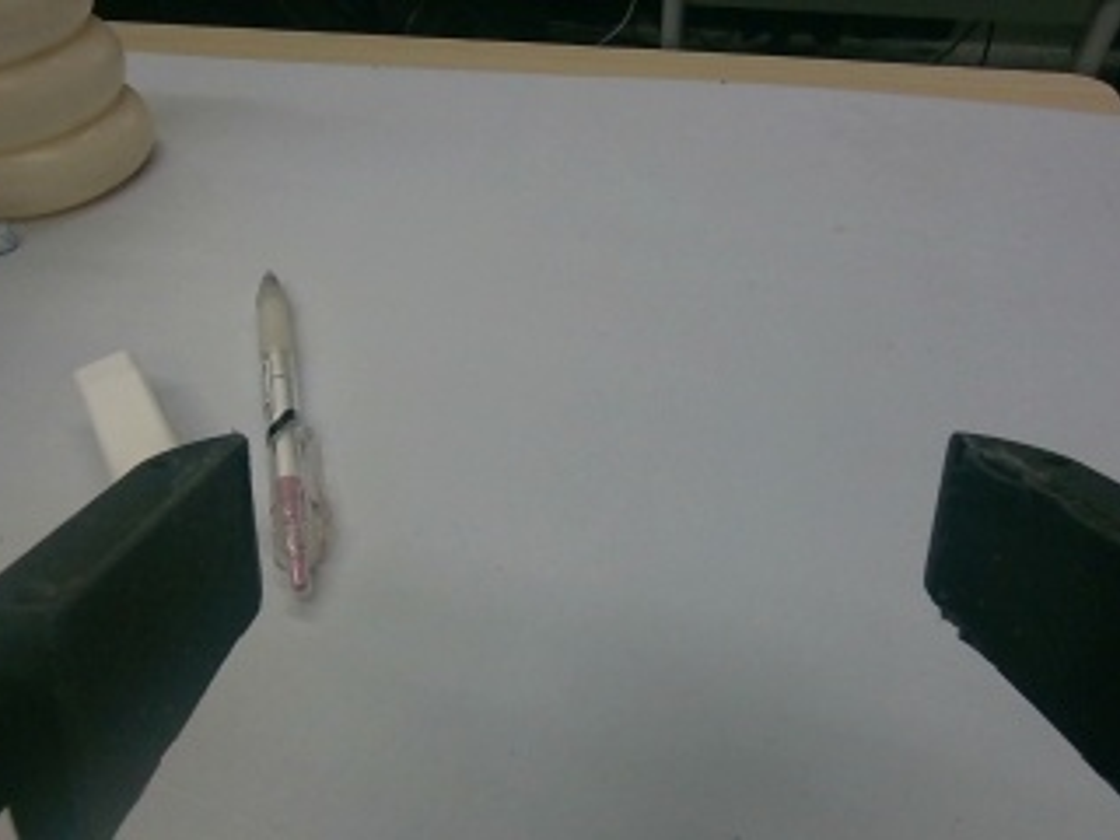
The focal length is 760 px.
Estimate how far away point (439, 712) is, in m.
0.177
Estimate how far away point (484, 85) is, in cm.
41.0
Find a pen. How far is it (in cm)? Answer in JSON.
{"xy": [295, 505], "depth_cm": 21.5}
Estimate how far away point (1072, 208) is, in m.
0.290
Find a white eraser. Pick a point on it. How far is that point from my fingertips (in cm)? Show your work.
Where the fingertips would meet: pixel (580, 463), depth ≈ 11.2 cm
White eraser: pixel (131, 428), depth ≈ 22.5 cm
Ahead = object depth − fingertip depth = 22.5 − 11.2 = 11.3 cm
Right of the fingertips ≈ -12.4 cm
Down from the fingertips ≈ -0.4 cm
Total distance = √(ahead² + right² + down²) = √(11.3² + (-12.4)² + (-0.4)²) = 16.8 cm
